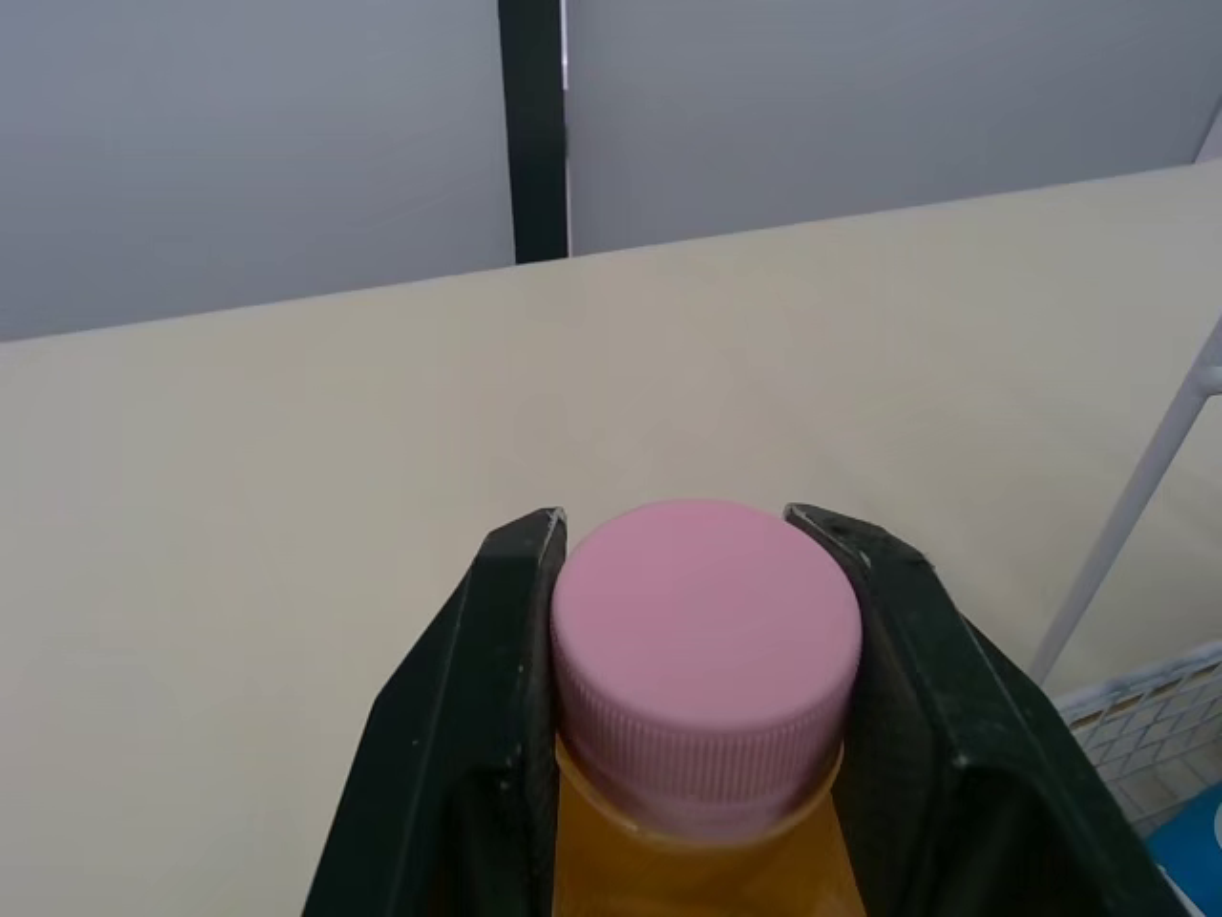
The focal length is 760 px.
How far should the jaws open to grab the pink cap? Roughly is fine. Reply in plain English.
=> The estimated width of the pink cap is 3cm.
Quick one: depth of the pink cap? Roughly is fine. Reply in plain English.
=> The z-distance from the camera to the pink cap is 7cm.
